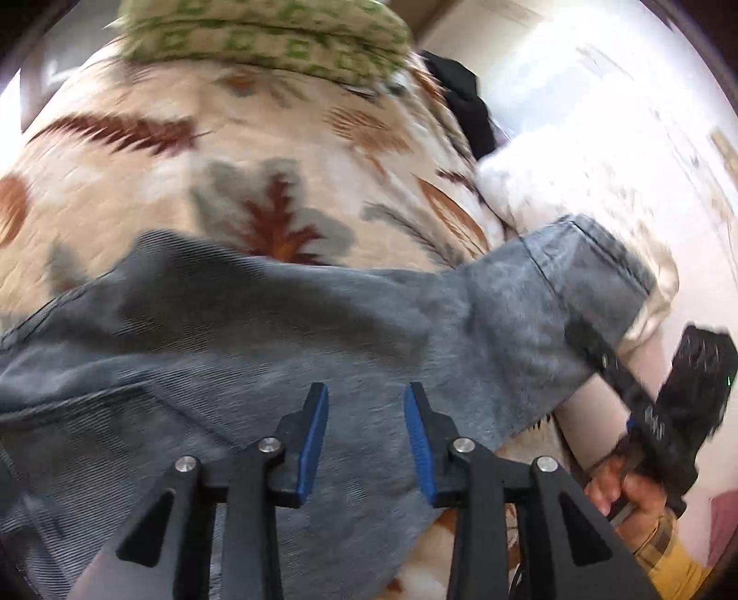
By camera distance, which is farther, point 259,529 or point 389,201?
point 389,201

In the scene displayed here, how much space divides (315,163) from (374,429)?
0.244m

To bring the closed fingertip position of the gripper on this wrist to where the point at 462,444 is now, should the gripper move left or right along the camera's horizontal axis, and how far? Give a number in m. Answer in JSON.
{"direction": "right", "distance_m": 0.030}

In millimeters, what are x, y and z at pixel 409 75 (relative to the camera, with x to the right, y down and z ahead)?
(101, -537, 451)

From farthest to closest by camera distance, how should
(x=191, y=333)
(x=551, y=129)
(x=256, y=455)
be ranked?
(x=551, y=129) > (x=191, y=333) > (x=256, y=455)

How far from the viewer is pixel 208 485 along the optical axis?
61 mm

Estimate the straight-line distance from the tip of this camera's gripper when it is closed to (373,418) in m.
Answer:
0.037

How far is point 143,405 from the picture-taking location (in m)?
0.097

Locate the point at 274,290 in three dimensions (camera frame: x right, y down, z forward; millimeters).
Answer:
(-50, -15, 151)

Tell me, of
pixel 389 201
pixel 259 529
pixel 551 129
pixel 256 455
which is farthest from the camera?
pixel 551 129

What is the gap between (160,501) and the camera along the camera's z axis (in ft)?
0.157

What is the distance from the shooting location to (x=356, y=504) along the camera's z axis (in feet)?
0.434

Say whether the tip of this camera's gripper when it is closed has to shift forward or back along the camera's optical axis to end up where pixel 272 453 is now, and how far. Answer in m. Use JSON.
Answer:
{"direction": "back", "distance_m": 0.059}

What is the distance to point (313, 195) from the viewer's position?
0.233 meters

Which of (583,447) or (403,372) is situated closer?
(403,372)

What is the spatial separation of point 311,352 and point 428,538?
170 millimetres

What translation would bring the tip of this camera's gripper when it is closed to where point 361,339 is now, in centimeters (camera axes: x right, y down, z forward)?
(-0.1, -2.0, 5.1)

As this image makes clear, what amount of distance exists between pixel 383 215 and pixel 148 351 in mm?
240

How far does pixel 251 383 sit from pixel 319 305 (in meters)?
0.063

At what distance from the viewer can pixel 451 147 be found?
0.433 m

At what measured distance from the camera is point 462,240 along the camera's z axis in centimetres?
35.0

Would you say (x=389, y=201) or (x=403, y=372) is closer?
(x=403, y=372)

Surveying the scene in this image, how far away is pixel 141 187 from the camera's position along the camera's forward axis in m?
0.142

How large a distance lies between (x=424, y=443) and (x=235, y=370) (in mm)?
99

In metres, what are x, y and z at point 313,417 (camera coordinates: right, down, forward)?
(-0.018, 0.035, 0.095)

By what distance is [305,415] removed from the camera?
0.095 metres
